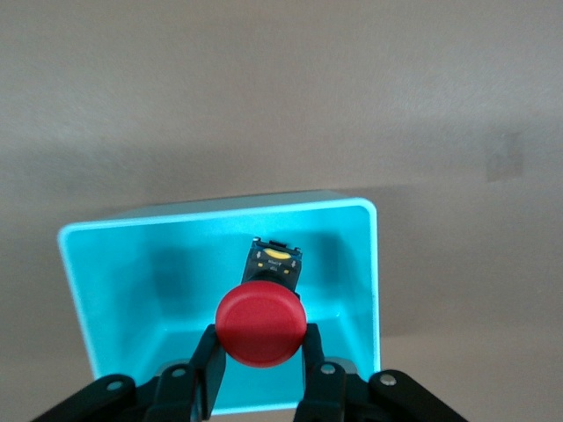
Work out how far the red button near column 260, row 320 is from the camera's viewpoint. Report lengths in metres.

Roughly 0.142 m.

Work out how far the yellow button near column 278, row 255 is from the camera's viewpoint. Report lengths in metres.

Roughly 0.181 m.

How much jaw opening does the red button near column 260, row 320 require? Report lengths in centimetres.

I'd estimate 3.8 cm.

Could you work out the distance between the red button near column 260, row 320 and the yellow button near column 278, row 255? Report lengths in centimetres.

Approximately 4.5 cm.

